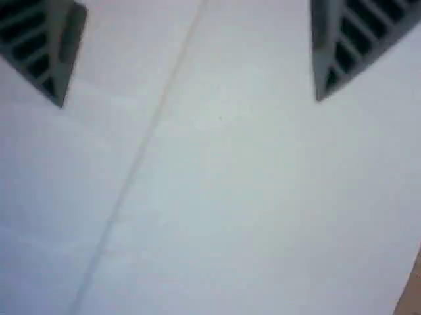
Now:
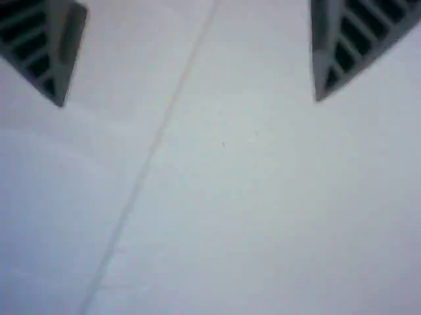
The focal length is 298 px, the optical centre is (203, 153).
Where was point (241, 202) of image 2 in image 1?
[240, 214]
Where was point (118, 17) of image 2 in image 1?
[125, 39]
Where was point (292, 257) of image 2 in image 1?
[290, 268]
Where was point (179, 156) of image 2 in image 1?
[180, 169]
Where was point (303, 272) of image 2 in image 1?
[301, 283]
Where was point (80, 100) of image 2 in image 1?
[88, 116]
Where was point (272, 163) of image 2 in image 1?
[269, 176]
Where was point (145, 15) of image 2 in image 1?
[150, 38]
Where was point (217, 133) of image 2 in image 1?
[217, 147]
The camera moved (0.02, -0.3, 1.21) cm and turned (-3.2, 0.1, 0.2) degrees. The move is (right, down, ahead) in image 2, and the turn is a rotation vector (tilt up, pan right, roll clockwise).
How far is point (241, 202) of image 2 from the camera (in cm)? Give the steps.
In image 1: (240, 214)
Lens distortion: small
With the camera's turn undone = (240, 214) rotated by (3.2, -0.1, -0.2) degrees = (239, 197)
Parallax in y = 197 − 202 = -5 px, too small to triangulate
Estimated depth ≈ 25.2 cm
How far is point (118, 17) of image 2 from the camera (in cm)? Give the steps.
In image 1: (125, 39)
Lens distortion: small
With the camera's turn undone = (125, 39) rotated by (3.2, -0.1, -0.2) degrees = (122, 20)
Parallax in x = 122 − 118 = 4 px, too small to triangulate
Estimated depth ≈ 25.5 cm
